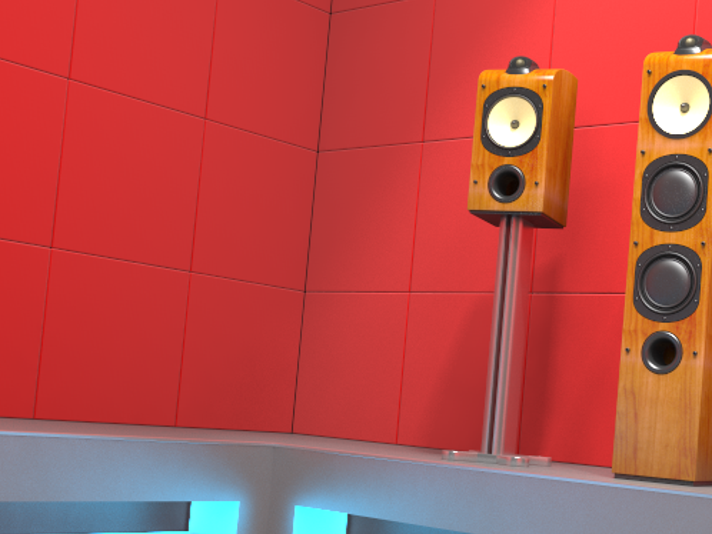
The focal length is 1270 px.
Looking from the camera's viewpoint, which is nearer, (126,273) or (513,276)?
(513,276)

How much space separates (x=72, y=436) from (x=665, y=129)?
152 cm

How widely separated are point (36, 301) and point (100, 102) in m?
0.64

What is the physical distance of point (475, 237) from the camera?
400cm

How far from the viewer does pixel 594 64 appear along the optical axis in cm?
377

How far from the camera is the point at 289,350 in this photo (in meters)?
4.46

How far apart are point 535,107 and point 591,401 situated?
91 centimetres

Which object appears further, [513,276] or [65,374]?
[65,374]

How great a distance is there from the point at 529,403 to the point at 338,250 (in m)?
1.00

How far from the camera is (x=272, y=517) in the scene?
331cm

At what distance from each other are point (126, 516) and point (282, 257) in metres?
1.40

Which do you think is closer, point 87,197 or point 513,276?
point 513,276

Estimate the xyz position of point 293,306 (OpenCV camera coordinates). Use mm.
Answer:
(-214, 139, 4477)

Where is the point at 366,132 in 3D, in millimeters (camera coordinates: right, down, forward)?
(40, -462, 4410)

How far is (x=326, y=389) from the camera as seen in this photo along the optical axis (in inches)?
172

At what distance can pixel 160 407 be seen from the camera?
408 centimetres

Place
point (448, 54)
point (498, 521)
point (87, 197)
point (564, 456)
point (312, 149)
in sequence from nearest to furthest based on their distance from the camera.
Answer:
point (498, 521)
point (564, 456)
point (87, 197)
point (448, 54)
point (312, 149)

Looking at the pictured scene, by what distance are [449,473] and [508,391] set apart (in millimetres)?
385

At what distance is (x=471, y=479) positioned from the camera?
9.40 feet

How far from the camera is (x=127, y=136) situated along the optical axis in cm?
401

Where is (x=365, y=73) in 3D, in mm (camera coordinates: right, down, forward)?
(36, -667, 4454)

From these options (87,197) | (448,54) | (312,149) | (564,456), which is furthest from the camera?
(312,149)

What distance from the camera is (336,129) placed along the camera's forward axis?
452 cm
